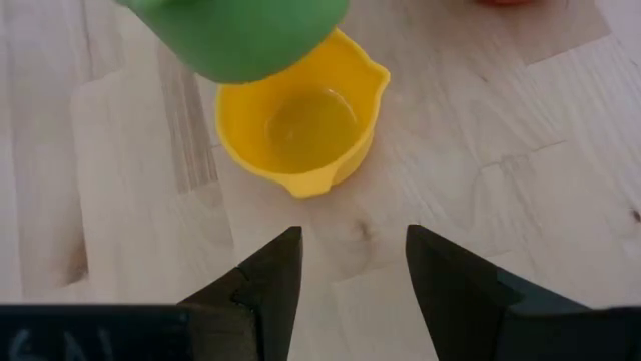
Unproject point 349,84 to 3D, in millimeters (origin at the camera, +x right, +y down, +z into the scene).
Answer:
(14, -52, 172)

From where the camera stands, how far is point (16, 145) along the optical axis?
0.737 feet

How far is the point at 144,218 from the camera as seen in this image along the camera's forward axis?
0.644ft

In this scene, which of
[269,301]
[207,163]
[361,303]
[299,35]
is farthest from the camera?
[207,163]

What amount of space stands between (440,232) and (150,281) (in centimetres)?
16.5

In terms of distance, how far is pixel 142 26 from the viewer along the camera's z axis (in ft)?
0.745

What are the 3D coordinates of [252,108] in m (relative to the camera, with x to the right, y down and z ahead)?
(-0.038, -0.041, 0.177)

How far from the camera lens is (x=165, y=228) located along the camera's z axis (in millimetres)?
193

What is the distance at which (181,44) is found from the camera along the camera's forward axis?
89 millimetres

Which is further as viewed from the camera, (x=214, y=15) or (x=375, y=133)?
(x=375, y=133)

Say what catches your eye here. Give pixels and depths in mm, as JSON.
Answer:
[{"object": "yellow cup", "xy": [300, 135], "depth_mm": 187}]

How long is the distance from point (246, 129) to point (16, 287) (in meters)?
0.181

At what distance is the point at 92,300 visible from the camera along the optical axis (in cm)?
19.1

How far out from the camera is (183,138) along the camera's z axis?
0.666 ft

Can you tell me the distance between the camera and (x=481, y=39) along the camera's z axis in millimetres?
184

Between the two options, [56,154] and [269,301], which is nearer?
[269,301]

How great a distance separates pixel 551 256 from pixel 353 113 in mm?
122

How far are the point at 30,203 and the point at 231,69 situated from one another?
21.0cm
